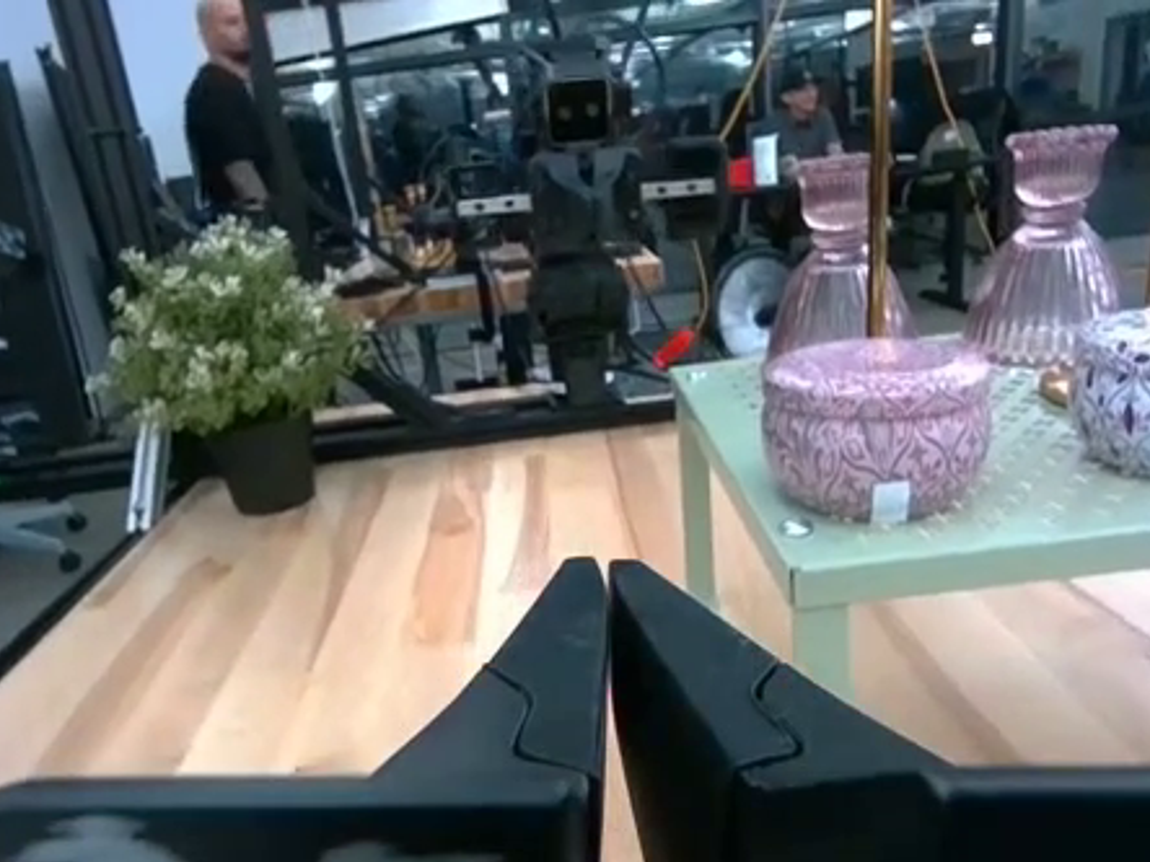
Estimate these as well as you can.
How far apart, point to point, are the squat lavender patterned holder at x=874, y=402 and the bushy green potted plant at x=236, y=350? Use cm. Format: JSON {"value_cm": 46.2}
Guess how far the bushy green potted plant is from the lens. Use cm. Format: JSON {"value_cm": 57.2}
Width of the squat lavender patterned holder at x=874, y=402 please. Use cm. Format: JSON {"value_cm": 5.9}
